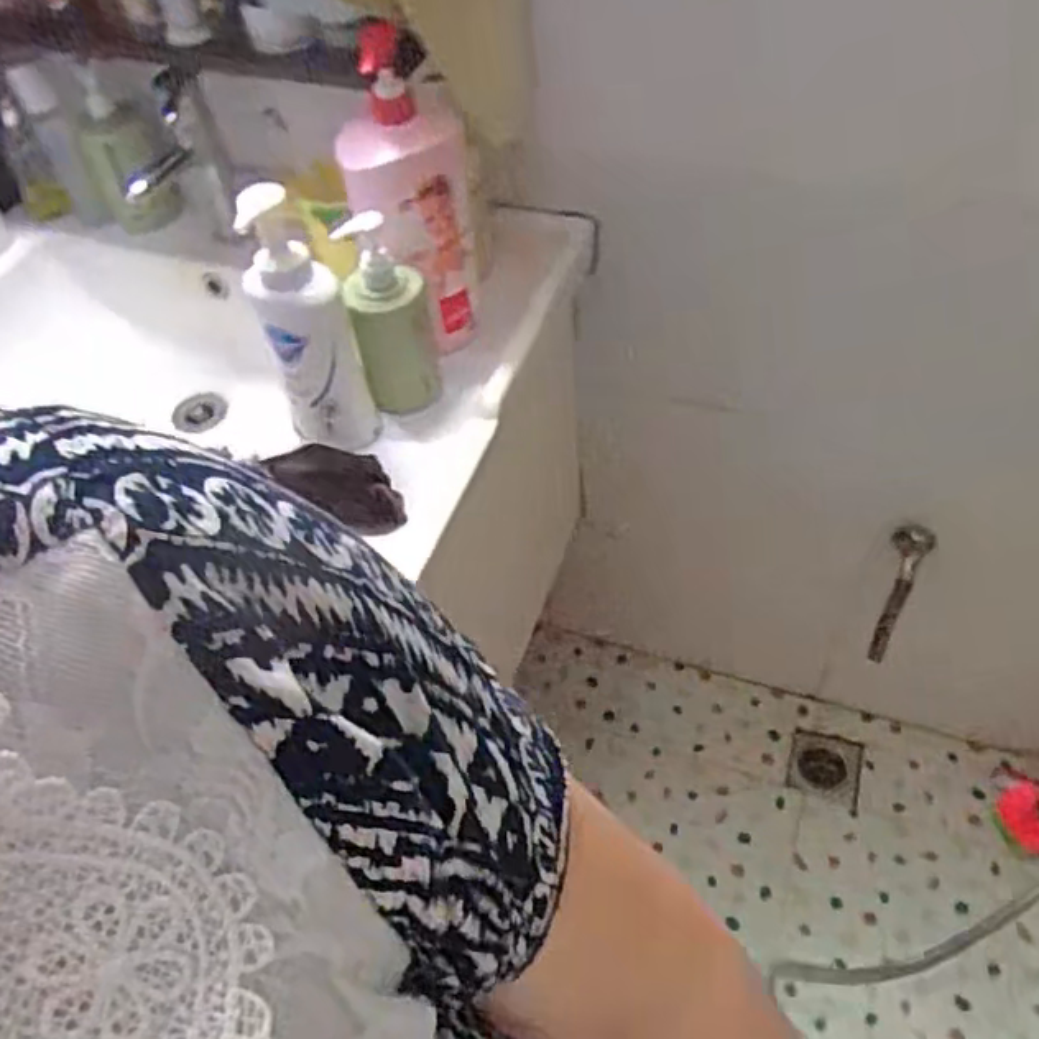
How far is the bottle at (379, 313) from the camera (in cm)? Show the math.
Endpoints: (360, 212), (420, 411)
Physical size ≈ 18.2 cm
Size in the image = √((420 − 360)² + (411 − 212)²) = 208 px
Focal length ≈ 940 px
Depth = focal length × physical size / size in the image = 940 × 18.2 / 208 = 82.2 cm
